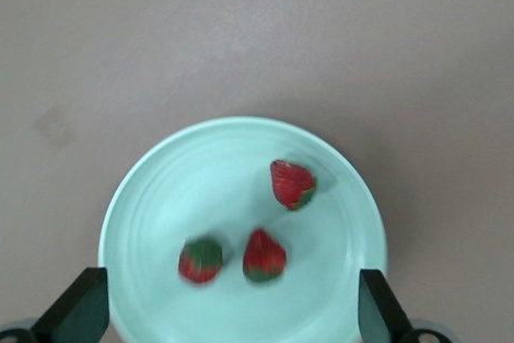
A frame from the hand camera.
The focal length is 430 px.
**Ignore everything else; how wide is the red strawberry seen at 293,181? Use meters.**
Approx. 0.03 m

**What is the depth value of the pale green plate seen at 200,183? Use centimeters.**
Approx. 31 cm

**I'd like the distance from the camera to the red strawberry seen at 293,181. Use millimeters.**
Approx. 288 mm

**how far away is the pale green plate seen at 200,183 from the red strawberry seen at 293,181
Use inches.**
Approx. 3 in

